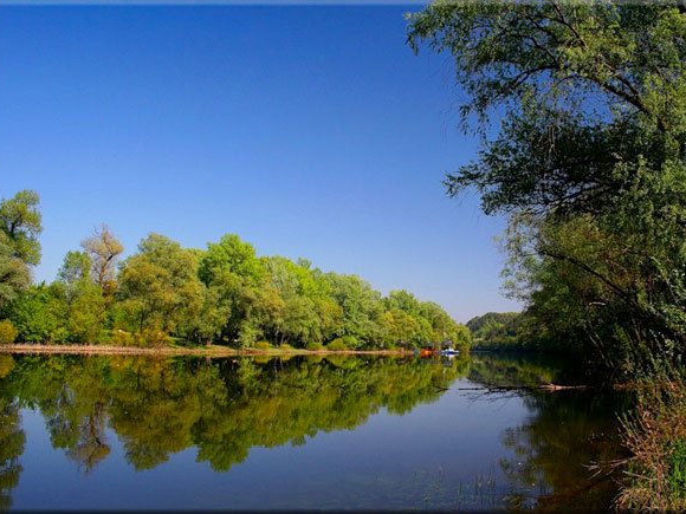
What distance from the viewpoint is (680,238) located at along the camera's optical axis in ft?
28.0

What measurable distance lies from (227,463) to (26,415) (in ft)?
29.3

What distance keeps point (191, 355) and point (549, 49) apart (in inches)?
1983

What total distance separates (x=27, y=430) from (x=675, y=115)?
17.5 meters

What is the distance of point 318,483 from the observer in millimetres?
10747

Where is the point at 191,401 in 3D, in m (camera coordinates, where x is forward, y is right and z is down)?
(21.00, -6.28, 5.96)

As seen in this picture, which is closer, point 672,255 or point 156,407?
point 672,255

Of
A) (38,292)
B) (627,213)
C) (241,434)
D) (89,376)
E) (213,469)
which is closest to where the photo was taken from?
(627,213)

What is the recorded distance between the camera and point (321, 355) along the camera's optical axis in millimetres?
75295

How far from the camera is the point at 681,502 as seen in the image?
781 cm

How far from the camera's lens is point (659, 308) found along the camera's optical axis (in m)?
9.46

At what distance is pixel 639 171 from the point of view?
28.2 feet

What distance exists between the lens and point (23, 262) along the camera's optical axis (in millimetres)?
45080

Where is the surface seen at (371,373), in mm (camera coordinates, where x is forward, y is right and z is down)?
(40698, 2303, 9355)

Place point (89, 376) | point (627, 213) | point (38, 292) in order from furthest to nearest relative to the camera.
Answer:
point (38, 292) → point (89, 376) → point (627, 213)

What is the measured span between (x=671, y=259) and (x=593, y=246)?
212 inches

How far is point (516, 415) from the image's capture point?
20643 millimetres

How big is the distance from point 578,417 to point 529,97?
13.8 meters

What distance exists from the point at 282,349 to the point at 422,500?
2440 inches

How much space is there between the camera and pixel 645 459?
8.33 metres

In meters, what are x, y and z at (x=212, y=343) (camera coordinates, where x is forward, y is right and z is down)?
(64.29, -16.53, 10.92)

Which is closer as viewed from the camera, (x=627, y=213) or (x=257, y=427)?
(x=627, y=213)
